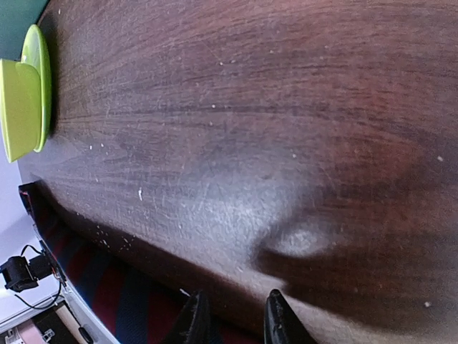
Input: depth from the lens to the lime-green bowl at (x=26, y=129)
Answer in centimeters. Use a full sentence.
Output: The distance from the camera to the lime-green bowl at (x=26, y=129) is 17.0cm.
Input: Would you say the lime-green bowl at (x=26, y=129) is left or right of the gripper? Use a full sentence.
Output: To bring the tool in line with the lime-green bowl at (x=26, y=129), nudge it left.
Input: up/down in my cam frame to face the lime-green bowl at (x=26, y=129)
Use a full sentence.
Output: As shown by the wrist cam, the gripper reaches the lime-green bowl at (x=26, y=129) in aim by moving up.
